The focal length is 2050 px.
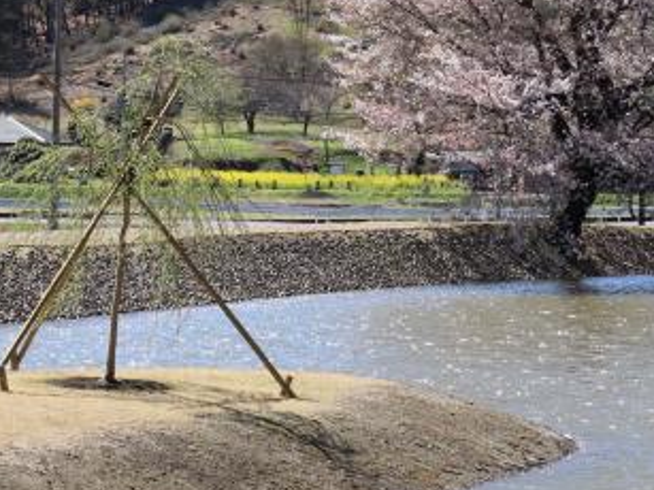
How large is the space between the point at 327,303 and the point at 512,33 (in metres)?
12.8

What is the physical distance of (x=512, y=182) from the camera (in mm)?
54059

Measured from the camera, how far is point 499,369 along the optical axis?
107 ft

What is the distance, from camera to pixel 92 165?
79.1 feet

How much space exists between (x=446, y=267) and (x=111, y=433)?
3251cm

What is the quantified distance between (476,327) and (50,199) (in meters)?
16.9

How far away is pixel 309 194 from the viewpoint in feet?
258

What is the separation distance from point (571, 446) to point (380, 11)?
32.7 m

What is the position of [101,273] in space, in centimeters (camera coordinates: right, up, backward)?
(-471, -59, -4300)

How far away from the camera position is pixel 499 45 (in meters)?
54.0

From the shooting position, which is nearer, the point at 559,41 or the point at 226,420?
the point at 226,420

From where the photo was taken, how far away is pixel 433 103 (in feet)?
180

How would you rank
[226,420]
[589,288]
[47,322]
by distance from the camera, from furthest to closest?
[589,288], [47,322], [226,420]

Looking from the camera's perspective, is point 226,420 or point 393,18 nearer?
point 226,420

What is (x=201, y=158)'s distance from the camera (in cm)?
2417

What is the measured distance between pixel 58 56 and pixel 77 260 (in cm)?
2688

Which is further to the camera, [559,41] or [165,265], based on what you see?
[559,41]

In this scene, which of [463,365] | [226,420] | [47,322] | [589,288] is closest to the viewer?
[226,420]

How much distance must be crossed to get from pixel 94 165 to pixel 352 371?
29.0ft

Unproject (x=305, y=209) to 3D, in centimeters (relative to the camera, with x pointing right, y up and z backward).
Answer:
(-66, 109, -6335)

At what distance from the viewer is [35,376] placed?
80.7 feet

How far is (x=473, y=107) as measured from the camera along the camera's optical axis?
178 ft

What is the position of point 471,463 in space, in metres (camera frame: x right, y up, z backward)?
(1.62, -2.44, -22.96)
